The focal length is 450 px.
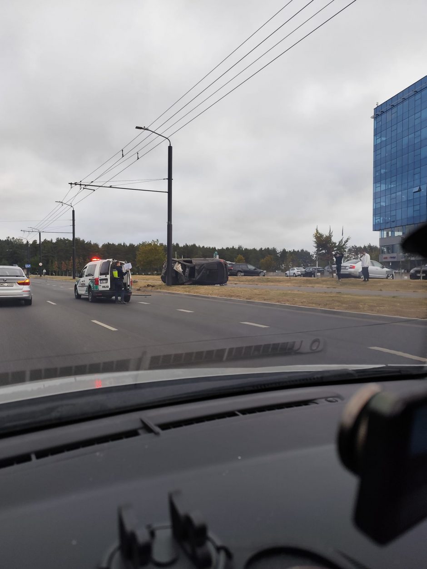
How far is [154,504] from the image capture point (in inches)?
75.2

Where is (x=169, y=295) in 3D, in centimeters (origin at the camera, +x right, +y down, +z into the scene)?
(-233, 60, 2388)

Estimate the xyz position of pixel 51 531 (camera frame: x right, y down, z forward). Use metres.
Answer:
(-0.64, 0.97, 1.79)

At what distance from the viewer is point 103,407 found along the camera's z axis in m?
2.95

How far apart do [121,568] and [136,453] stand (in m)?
0.93

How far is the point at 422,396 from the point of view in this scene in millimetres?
923

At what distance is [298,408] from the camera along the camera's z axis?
130 inches

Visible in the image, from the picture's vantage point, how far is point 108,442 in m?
2.57

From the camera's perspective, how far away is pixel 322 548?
1723mm

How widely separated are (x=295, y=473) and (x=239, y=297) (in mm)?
18225

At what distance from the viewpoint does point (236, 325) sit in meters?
11.4

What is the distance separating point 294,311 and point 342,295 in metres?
5.96

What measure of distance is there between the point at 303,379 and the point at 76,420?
1967mm

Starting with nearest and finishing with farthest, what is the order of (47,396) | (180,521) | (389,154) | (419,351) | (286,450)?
(180,521) → (286,450) → (47,396) → (389,154) → (419,351)

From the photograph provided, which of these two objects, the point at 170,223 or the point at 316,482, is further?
the point at 170,223

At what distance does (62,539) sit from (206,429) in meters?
1.20

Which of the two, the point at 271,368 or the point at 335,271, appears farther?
the point at 335,271

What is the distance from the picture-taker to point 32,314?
14.0 metres

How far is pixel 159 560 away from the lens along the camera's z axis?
1.49 metres

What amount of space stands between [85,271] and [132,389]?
718 inches

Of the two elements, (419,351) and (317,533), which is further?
(419,351)

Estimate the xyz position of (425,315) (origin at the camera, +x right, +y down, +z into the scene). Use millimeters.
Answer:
(5683, 839, 12148)

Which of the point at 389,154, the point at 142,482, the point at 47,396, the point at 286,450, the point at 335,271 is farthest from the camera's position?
the point at 335,271
